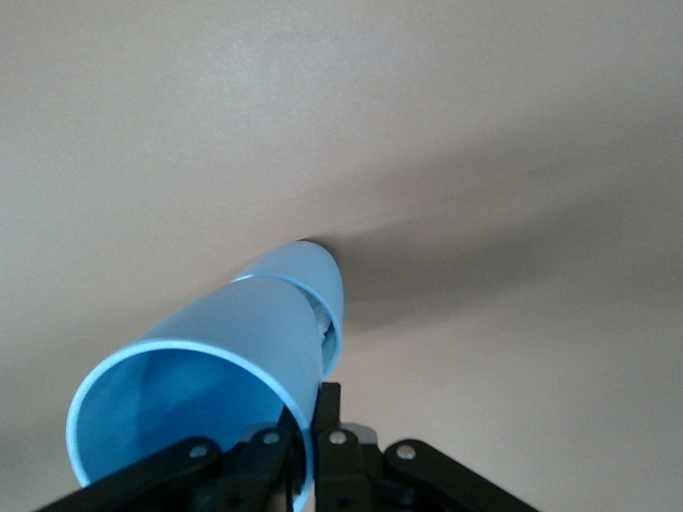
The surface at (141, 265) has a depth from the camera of 34.5 cm.
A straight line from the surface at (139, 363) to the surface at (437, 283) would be 22.3 cm long.
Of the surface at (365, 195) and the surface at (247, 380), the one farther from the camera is the surface at (365, 195).
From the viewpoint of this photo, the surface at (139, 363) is 16.8 cm away.
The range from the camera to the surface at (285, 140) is 30.0 cm.
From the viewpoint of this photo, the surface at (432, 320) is 33.5 cm away.
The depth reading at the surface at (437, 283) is 32.5 cm.
